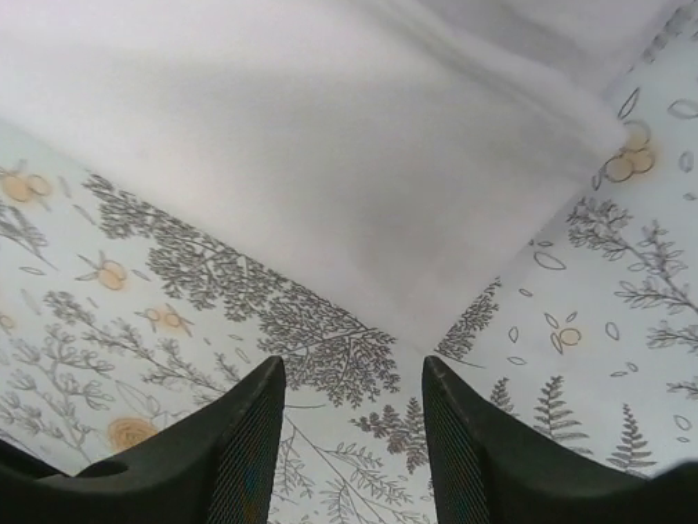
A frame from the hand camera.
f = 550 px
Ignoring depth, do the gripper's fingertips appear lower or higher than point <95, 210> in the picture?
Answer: In the picture, the gripper's fingertips appear lower than point <95, 210>.
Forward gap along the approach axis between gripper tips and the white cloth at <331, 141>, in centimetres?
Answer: 6.7 centimetres along the approach axis.
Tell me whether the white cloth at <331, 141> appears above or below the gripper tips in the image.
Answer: In the image, the white cloth at <331, 141> is above the gripper tips.
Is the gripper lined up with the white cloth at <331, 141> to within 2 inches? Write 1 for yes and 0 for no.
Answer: 1
